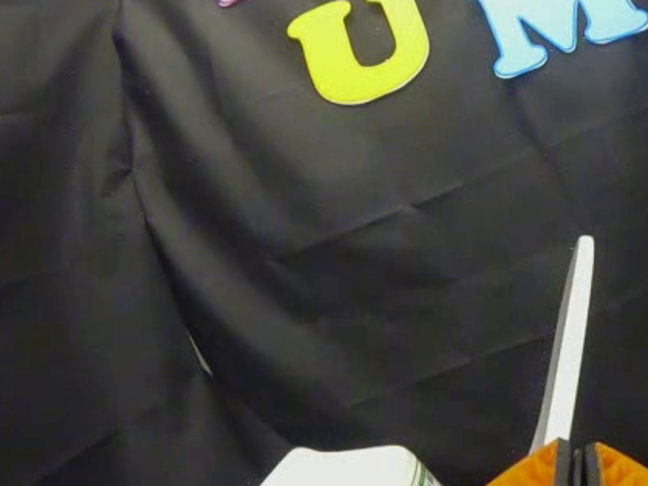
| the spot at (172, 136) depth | 1228 mm. |
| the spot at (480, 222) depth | 1011 mm. |
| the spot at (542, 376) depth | 994 mm. |
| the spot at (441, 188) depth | 1039 mm. |
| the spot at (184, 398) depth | 1071 mm. |
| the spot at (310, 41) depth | 1137 mm. |
